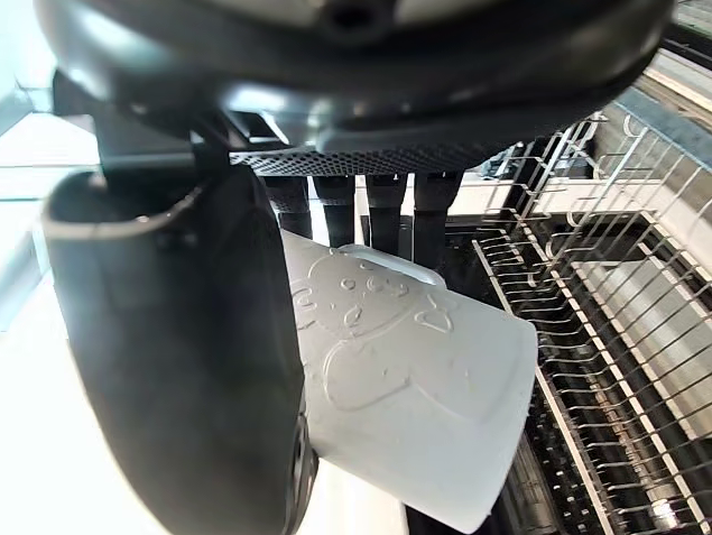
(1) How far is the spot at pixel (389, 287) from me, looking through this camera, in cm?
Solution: 10.1 cm
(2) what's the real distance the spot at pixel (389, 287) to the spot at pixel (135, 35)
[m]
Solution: 0.078 m
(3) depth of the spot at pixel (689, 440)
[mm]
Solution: 380 mm
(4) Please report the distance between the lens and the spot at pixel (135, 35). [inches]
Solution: 1.6 in
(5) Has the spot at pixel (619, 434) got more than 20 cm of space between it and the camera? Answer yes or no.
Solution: yes
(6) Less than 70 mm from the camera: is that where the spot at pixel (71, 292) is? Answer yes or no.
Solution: yes
